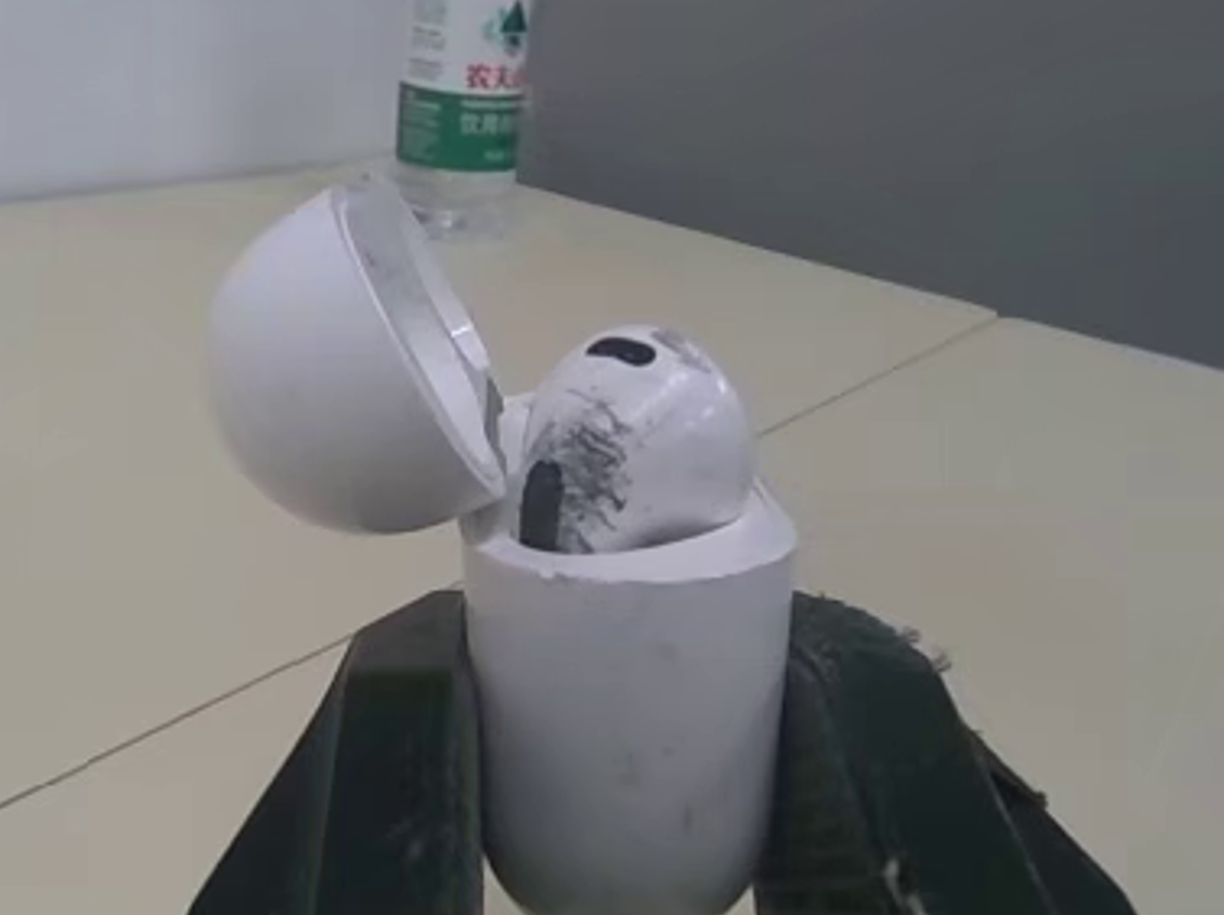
Input: What's the minimum gripper opening that fits around the seated earbud? (in centimeters) Number only.
Output: 1.4
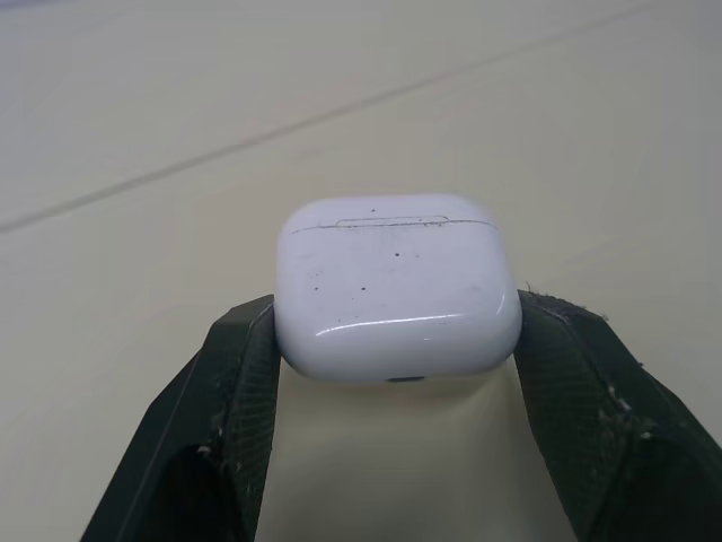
Input: What's the minimum gripper opening that fits around the earbud case? (in centimeters) Number only.
Output: 4.7
